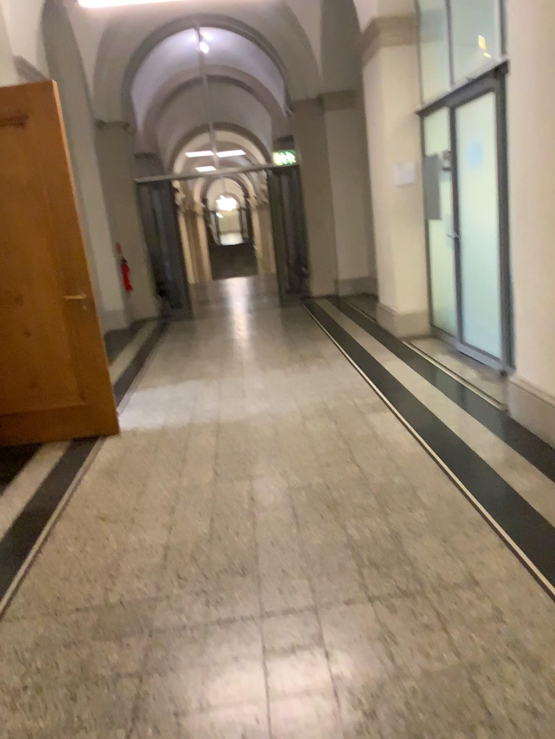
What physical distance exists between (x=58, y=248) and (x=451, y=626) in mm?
3344

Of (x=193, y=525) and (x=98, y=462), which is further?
(x=98, y=462)

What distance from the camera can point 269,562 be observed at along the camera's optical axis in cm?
255

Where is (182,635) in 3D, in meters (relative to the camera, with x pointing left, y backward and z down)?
(0.34, -2.16, 0.94)

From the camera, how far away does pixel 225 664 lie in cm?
200

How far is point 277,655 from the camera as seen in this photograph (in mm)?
2008

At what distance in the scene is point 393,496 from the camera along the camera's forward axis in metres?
3.01

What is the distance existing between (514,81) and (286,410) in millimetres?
2520

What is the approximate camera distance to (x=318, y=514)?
9.57 feet

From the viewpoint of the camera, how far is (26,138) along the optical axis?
3949mm

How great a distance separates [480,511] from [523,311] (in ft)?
4.32

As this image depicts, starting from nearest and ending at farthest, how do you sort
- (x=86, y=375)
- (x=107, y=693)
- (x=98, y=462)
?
(x=107, y=693)
(x=98, y=462)
(x=86, y=375)

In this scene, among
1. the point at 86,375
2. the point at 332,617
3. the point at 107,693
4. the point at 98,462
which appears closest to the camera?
the point at 107,693

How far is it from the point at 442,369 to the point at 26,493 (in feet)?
10.5

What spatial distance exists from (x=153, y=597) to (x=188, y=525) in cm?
57

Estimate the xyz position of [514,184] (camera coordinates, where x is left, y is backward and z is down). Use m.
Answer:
(-1.29, -3.35, -1.00)

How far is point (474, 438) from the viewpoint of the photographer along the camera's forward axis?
3578 mm

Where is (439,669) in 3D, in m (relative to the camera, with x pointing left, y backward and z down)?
(-0.49, -1.87, 0.92)

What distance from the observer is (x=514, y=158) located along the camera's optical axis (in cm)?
330

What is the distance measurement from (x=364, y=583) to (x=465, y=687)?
0.59 m

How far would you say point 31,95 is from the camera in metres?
3.93

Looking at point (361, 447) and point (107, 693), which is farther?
point (361, 447)

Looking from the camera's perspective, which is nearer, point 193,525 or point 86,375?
point 193,525
